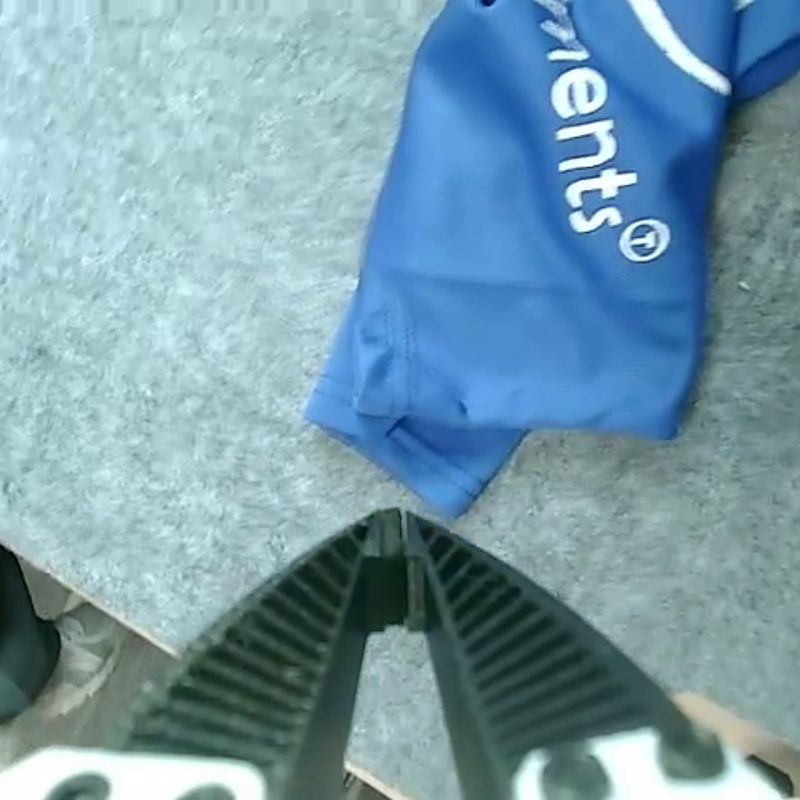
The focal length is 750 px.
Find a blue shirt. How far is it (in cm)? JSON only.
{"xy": [559, 284], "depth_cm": 23.3}
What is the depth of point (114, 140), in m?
0.286
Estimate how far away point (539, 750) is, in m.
0.078
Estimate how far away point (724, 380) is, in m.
0.247
